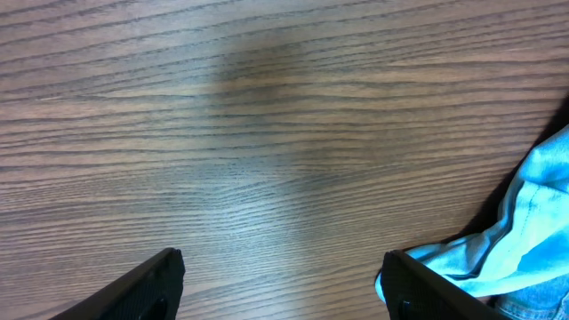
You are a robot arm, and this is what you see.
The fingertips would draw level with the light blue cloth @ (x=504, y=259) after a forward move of 9 cm.
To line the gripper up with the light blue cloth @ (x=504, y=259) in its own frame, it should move 16 cm right and 8 cm down.
